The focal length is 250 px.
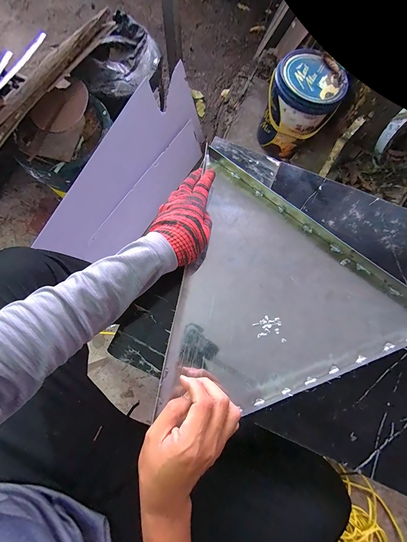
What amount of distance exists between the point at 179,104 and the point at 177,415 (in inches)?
39.47

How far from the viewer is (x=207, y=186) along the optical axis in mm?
378

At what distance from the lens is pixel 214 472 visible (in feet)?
1.452

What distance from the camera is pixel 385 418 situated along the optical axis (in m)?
0.346

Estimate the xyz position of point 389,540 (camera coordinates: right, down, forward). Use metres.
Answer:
(0.586, 0.853, 0.787)

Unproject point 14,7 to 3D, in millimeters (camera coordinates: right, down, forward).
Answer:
(-1055, -1468, 1387)

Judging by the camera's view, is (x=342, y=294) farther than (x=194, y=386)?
Yes

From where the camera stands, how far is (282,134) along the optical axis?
0.890 metres

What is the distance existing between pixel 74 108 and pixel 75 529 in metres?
0.971

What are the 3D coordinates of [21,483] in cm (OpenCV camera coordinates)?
(-24.8, 29.0, 33.9)

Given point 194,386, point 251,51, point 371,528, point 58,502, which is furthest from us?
point 251,51

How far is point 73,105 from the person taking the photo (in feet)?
2.517

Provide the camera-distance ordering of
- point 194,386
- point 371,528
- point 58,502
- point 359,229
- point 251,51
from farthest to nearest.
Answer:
point 251,51, point 371,528, point 359,229, point 58,502, point 194,386

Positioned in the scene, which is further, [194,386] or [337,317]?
[337,317]

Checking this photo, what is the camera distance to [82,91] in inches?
30.58

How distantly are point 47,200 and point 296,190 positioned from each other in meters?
1.012

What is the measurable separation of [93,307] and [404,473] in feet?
1.494

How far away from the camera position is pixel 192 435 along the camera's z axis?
255 millimetres

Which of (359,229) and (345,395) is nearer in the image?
(345,395)

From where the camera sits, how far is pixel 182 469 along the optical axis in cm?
25.4

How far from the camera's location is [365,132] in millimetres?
919

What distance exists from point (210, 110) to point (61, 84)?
2.194 ft

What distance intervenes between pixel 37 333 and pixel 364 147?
1160 millimetres
